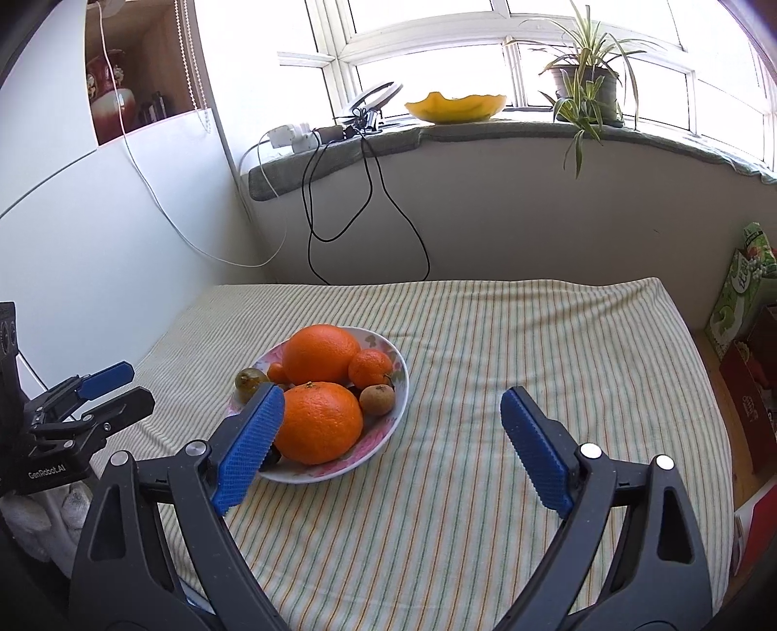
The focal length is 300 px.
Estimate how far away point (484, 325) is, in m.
0.32
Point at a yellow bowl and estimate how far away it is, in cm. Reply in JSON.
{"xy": [438, 110], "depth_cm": 41.4}
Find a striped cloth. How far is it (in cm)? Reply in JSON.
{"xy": [435, 533], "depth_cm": 16.0}
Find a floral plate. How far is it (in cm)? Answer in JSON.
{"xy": [379, 428], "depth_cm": 21.8}
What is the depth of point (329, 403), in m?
0.20
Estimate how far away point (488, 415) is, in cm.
22.9
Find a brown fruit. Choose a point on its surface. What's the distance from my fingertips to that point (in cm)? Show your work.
Where the fingertips would meet: at (393, 389), depth ≈ 12.9 cm
Brown fruit: at (376, 399), depth ≈ 21.9 cm
Ahead = object depth - fingertip depth = 21.9 - 12.9 = 9.0 cm
Right of the fingertips ≈ -1.2 cm
Down from the fingertips ≈ 3.3 cm
Straight-line distance = √(ahead² + right² + down²) = √(9.0² + (-1.2)² + 3.3²) = 9.7 cm
